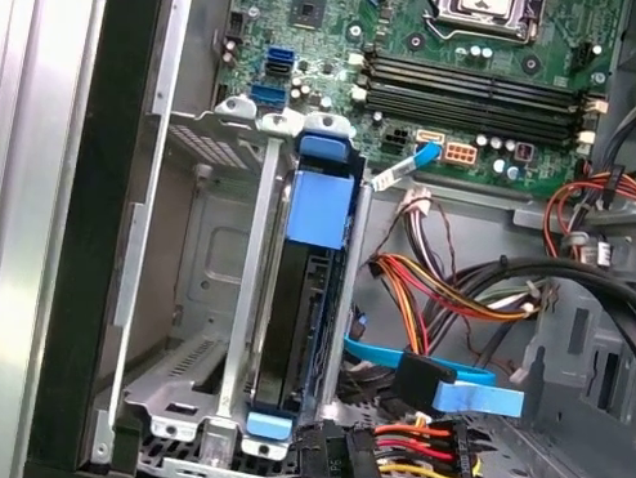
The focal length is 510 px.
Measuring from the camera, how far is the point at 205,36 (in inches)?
11.59

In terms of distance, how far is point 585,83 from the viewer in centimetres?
33.6

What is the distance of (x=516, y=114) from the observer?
0.331 meters

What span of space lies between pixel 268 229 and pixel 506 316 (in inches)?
6.06

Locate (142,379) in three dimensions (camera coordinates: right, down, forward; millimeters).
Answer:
(-78, 62, 221)

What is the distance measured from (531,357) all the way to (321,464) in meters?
0.201

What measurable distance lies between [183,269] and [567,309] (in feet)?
0.793

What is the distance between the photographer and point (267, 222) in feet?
0.642

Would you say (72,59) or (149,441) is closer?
(149,441)

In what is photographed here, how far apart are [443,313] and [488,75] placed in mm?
156

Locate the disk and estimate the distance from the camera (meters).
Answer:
[299, 315], 0.195 meters

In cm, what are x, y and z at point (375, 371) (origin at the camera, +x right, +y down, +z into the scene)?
(3.1, 7.3, 27.9)

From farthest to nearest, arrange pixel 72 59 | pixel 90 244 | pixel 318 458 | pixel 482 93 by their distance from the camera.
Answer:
pixel 72 59 → pixel 482 93 → pixel 90 244 → pixel 318 458

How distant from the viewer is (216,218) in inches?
13.75

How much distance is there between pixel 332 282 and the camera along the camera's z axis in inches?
7.83

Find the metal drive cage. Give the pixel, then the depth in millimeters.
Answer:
[193,276], 347 millimeters

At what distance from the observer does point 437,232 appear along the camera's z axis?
34.5cm

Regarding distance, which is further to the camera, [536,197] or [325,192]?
[536,197]

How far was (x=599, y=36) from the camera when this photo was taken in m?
0.338
